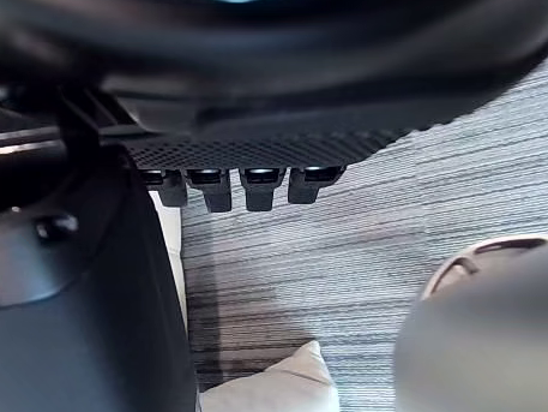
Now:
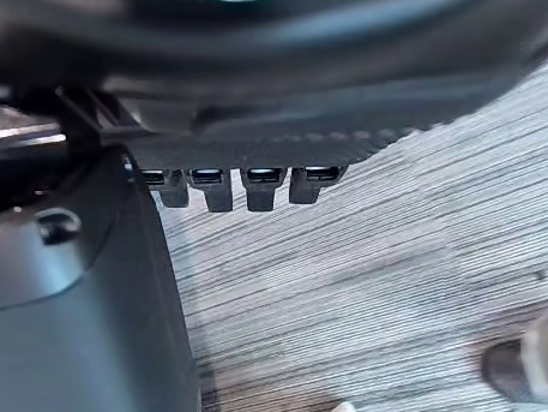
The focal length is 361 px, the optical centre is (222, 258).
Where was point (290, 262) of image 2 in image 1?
[294, 223]
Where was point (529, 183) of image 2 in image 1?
[508, 187]
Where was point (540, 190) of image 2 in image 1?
[514, 195]
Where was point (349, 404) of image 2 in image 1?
[317, 342]
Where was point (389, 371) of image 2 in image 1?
[353, 323]
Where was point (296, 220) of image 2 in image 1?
hidden
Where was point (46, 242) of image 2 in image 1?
on the gripper
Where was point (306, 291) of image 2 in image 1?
[301, 250]
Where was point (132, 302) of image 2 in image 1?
on the gripper
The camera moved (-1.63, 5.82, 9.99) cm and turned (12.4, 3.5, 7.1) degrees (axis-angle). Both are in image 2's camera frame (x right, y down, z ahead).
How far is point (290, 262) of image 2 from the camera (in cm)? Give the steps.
In image 1: (294, 223)
Lens distortion: small
With the camera's turn undone = (294, 223) rotated by (-12.4, -3.5, -7.1) degrees = (271, 294)
Parallax in y = 294 - 262 = 32 px
Pixels from centre = 294 - 258 = 36 px
Depth = (focal length * move down - pixels from centre * move ahead) / parallax = (361 * 5.82 - 36 * 9.99) / 32 = (2101.02 - 359.64) / 32 = 1741.38 / 32 = 54.4 cm
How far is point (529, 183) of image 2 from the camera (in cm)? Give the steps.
In image 1: (508, 187)
Lens distortion: small
With the camera's turn undone = (508, 187) rotated by (-12.4, -3.5, -7.1) degrees = (461, 236)
Parallax in x = 461 - 529 = -68 px
Pixels from centre = 461 - 222 = 239 px
Depth = (focal length * move right - pixels from centre * move ahead) / parallax = (361 * (-1.63) - 239 * 9.99) / (-68) = (-588.43 - 2387.61) / (-68) = -2976.04 / (-68) = 43.8 cm
